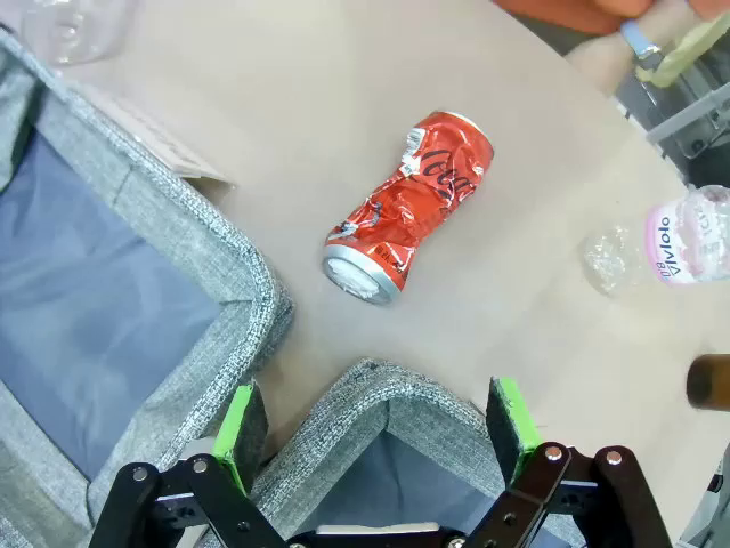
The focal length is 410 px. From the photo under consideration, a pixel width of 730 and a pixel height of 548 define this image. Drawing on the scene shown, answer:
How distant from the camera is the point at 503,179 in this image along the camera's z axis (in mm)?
289

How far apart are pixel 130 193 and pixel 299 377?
0.156 meters

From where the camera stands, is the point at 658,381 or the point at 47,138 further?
the point at 658,381

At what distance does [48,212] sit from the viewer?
9.02 inches

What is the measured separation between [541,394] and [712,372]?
7.52 inches

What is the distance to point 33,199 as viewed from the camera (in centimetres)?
22.8

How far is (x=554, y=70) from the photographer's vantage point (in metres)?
0.317

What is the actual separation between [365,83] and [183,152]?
14.1cm

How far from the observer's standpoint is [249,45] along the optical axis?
27.5cm

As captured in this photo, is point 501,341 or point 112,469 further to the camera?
point 501,341

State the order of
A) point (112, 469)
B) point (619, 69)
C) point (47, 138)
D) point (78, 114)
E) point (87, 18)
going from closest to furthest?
point (78, 114)
point (112, 469)
point (47, 138)
point (87, 18)
point (619, 69)

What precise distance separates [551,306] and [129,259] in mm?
292

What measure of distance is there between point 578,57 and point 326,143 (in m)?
0.273

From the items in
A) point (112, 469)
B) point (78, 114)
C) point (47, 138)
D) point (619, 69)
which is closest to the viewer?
point (78, 114)

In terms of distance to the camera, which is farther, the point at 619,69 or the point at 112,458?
the point at 619,69

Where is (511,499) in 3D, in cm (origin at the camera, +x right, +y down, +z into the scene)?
(3.1, 4.7, 7.6)

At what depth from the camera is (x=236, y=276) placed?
21.4 centimetres

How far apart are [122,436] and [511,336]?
0.887 feet

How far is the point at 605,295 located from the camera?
29.1cm

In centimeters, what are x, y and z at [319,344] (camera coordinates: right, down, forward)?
(-2.8, 3.9, 25.4)

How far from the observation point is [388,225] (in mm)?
231

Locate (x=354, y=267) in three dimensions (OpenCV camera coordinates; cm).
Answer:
(-0.6, -0.7, 22.5)

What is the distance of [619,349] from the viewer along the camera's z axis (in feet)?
0.940
